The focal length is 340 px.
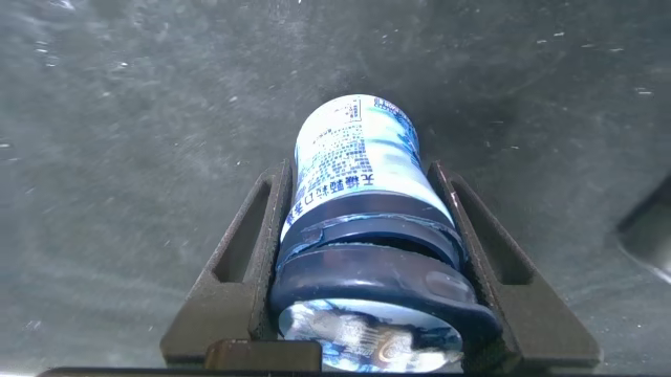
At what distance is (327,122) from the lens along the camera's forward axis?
4.59 inches

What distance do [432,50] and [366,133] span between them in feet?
0.16

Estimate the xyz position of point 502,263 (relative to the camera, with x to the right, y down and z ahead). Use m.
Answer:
(0.040, 0.017, 0.081)

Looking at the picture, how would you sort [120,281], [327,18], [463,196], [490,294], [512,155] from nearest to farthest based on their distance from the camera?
[490,294] < [463,196] < [327,18] < [512,155] < [120,281]

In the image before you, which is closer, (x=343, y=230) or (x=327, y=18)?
(x=343, y=230)

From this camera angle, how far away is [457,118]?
5.58 inches

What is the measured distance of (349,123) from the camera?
111 millimetres

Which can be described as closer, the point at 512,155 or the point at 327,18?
the point at 327,18

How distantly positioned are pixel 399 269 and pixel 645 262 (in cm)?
15.5

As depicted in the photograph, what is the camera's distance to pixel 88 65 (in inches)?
5.24

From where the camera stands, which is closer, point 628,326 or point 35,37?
point 35,37

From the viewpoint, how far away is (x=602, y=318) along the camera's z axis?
0.21m

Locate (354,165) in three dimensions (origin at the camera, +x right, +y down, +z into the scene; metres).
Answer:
(0.006, -0.007, 0.090)

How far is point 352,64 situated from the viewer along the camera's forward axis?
0.13 metres

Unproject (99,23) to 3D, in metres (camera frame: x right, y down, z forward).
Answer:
(-0.086, -0.062, 0.124)

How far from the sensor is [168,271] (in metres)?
0.20

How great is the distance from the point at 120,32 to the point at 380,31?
0.317 ft

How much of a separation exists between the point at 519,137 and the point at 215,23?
131 millimetres

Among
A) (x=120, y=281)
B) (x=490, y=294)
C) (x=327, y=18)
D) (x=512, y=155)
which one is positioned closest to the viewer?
(x=490, y=294)

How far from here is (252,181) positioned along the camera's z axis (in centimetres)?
16.3

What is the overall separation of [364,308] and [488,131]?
0.362 feet

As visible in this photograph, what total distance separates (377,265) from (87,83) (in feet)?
0.47

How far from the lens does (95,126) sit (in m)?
0.15
